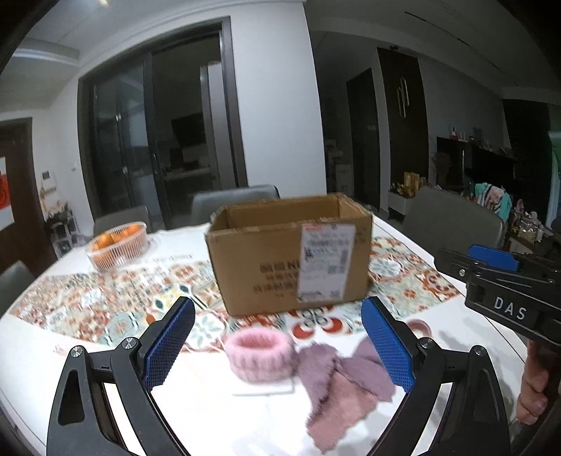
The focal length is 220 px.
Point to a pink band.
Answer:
(259, 354)

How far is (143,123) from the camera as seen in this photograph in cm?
133.7

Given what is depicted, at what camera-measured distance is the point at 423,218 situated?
0.536 metres

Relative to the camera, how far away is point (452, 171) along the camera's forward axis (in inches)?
80.95

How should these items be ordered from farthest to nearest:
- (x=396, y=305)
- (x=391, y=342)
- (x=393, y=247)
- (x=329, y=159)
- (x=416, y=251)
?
(x=329, y=159) > (x=393, y=247) > (x=416, y=251) > (x=396, y=305) > (x=391, y=342)

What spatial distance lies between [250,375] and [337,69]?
12.660 feet

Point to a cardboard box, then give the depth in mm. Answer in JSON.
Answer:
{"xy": [290, 253], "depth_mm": 285}

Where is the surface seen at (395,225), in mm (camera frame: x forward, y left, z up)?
(2299, -1402, 159)

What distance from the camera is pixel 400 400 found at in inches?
6.37

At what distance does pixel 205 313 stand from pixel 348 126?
3744 millimetres

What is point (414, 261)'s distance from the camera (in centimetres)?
41.1

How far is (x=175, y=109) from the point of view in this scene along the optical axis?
100.15 inches

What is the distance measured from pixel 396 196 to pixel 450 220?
2.073 m

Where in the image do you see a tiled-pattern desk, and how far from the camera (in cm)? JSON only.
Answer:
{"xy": [105, 315], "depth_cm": 33.2}

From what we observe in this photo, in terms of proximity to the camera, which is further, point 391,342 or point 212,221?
point 212,221

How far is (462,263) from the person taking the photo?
108 mm

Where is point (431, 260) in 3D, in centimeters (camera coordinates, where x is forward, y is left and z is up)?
(39.6, -34.7, -5.0)

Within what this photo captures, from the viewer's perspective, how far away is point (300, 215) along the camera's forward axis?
0.413 m

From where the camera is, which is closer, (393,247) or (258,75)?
(393,247)

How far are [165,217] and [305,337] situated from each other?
1735 millimetres
